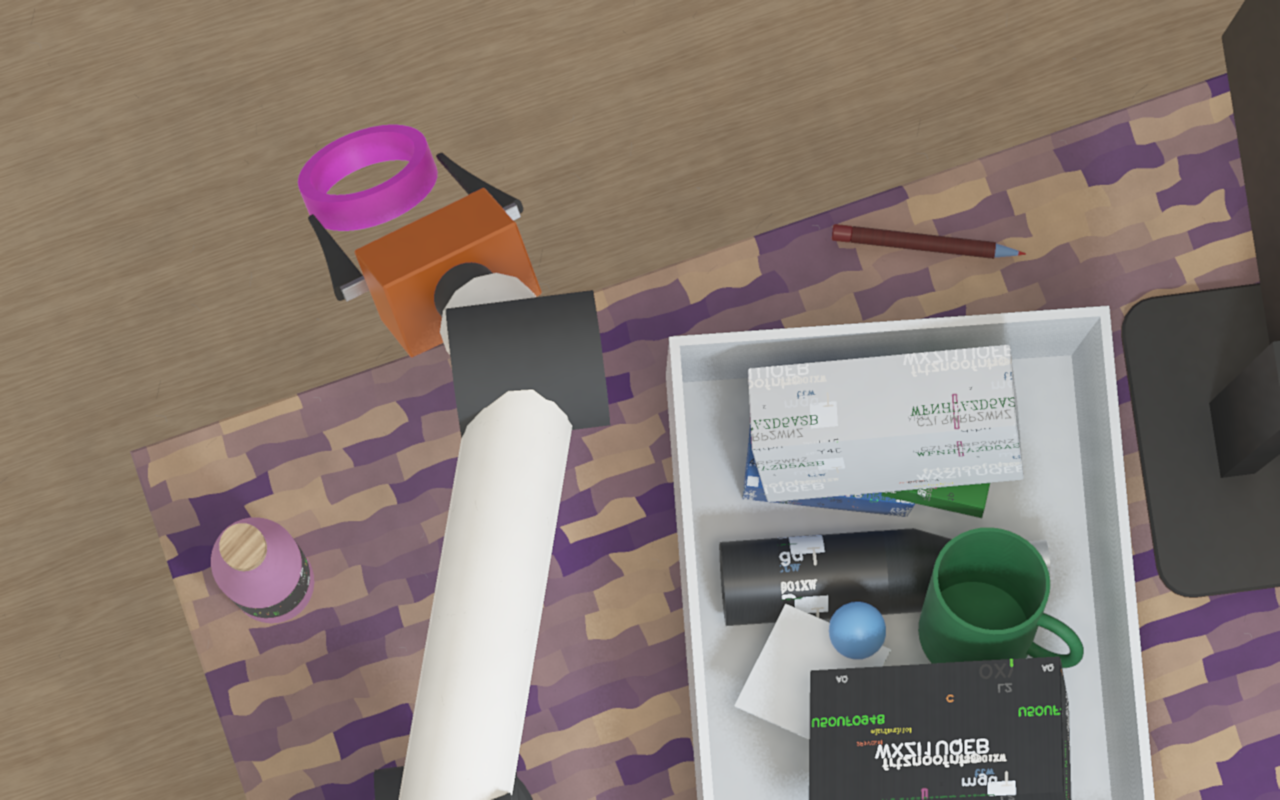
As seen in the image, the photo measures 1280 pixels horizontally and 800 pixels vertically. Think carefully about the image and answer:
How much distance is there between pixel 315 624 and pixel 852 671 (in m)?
0.41

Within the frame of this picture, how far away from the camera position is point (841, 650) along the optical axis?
2.66 meters

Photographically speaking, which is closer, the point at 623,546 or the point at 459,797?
the point at 459,797

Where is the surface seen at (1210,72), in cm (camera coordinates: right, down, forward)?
(55.1, -31.6, 372.4)

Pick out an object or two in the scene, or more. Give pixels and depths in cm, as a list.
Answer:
- box (885, 423): 258.0 cm

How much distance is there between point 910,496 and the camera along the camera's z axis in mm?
2672

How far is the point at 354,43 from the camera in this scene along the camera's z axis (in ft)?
12.21

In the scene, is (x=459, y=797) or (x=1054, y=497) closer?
(x=459, y=797)

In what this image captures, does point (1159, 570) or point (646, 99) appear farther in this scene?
point (646, 99)

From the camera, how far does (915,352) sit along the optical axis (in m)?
2.72

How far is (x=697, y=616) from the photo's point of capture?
8.500 ft

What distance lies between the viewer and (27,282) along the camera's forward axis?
3684mm

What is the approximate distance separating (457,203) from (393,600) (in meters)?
0.35

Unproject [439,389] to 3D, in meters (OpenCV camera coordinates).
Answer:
(-0.145, -0.008, 2.784)

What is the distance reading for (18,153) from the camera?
145.78 inches

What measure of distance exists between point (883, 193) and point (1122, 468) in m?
0.32

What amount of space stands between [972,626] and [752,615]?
0.592ft

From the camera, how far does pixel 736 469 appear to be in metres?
2.77
